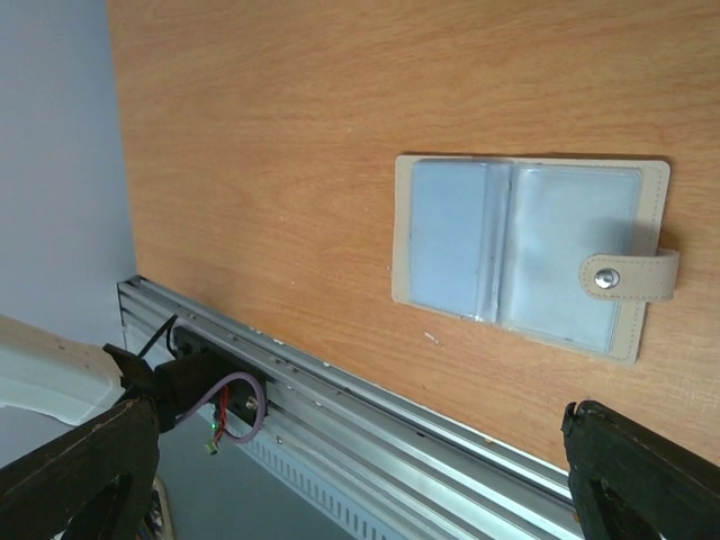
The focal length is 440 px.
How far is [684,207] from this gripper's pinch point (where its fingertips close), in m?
0.193

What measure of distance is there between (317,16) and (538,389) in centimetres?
30.6

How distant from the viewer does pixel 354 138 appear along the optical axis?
33.0 centimetres

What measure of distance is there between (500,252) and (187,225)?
0.405 meters

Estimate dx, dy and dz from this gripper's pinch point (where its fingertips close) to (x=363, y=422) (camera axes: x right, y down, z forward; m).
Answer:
(0.006, 0.100, 0.285)

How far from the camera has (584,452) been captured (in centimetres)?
8.6

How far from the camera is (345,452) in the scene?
40.3cm

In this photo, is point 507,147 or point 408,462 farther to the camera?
point 408,462

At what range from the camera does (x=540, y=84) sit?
9.20 inches

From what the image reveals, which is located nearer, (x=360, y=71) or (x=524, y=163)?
(x=524, y=163)

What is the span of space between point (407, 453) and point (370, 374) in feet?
0.226

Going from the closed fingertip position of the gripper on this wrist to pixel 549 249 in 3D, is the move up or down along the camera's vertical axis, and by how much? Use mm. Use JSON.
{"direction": "up", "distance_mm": 43}

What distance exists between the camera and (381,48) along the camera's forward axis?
298mm

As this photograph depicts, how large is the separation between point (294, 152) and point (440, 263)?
0.170m

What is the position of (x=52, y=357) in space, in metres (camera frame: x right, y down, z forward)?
(-0.254, 0.075, 0.365)

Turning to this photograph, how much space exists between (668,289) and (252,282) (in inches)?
14.32

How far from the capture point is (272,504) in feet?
1.673

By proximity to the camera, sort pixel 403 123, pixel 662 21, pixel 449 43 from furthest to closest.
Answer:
pixel 403 123 → pixel 449 43 → pixel 662 21

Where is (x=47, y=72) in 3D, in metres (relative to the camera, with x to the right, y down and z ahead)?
(-0.429, -0.270, 0.607)

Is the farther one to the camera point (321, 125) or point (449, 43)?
point (321, 125)

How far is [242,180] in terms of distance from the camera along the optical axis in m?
0.441

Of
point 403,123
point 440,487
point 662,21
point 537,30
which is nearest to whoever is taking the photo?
point 662,21

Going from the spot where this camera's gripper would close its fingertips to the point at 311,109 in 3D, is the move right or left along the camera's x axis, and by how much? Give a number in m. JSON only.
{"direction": "left", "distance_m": 0.037}

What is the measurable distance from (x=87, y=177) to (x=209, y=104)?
0.337 metres

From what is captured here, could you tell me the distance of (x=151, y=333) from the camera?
2.228ft

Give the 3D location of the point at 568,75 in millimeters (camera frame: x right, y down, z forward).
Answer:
(108, -97, 223)

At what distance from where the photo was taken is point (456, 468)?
1.050 feet
